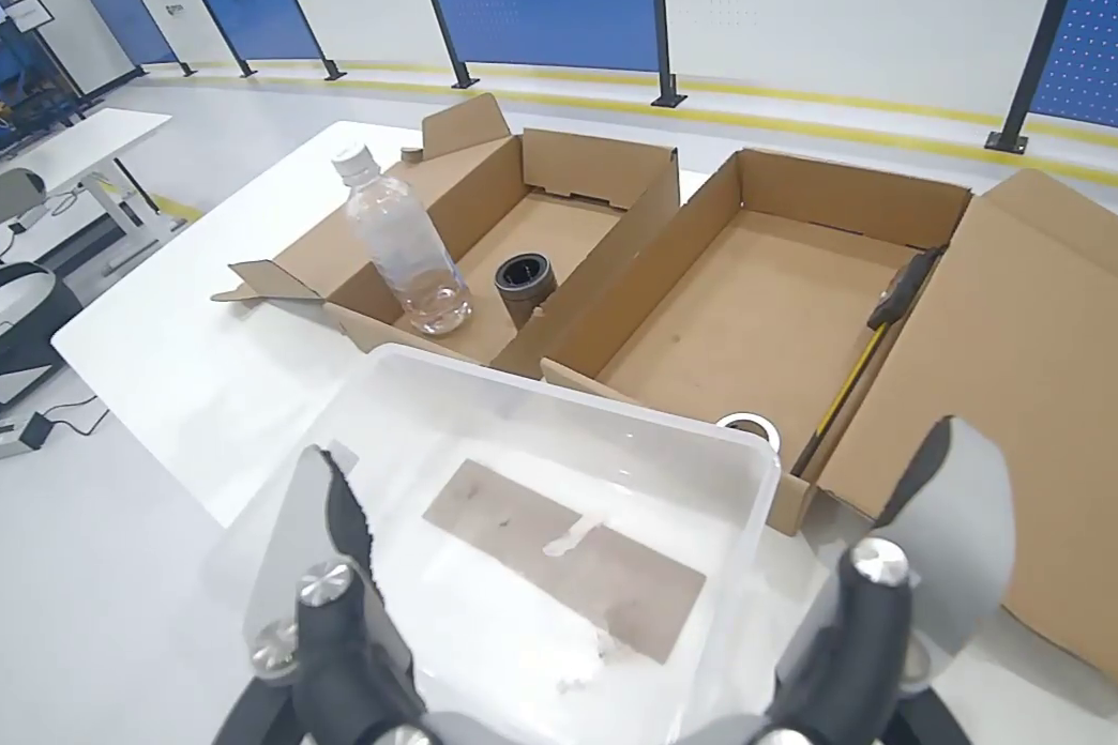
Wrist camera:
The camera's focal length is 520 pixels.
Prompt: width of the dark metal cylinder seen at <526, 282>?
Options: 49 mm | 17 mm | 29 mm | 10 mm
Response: 49 mm

